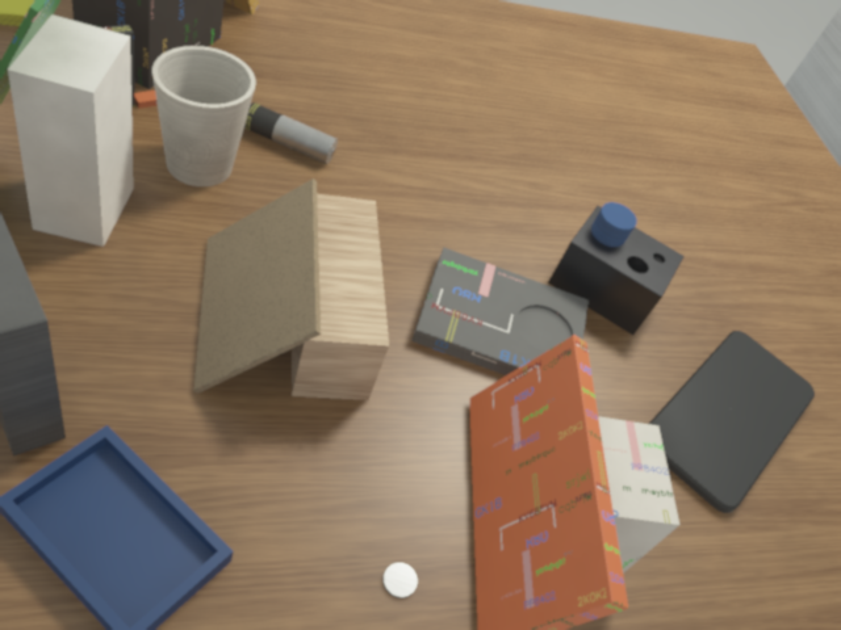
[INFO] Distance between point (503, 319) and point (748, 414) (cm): 18
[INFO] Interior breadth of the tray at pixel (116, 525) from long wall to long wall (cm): 5
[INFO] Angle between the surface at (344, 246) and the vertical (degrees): 90
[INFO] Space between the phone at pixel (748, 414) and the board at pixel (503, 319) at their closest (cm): 5
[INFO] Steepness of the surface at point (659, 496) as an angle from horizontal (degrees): 0
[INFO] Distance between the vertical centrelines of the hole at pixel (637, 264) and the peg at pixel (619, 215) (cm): 3
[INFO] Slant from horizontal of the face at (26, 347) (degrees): 90
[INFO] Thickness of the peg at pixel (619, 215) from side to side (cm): 3
